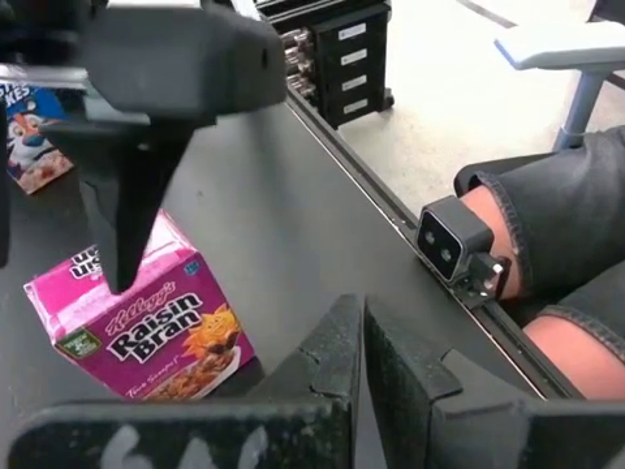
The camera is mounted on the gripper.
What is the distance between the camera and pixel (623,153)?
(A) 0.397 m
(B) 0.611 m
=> A
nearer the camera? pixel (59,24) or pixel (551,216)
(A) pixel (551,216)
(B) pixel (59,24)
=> B
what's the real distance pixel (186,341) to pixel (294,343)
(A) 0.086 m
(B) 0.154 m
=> A
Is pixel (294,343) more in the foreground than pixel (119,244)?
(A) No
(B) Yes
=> A
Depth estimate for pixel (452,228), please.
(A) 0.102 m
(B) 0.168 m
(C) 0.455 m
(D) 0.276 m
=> D
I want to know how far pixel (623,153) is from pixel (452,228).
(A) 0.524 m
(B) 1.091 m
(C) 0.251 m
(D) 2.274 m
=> C
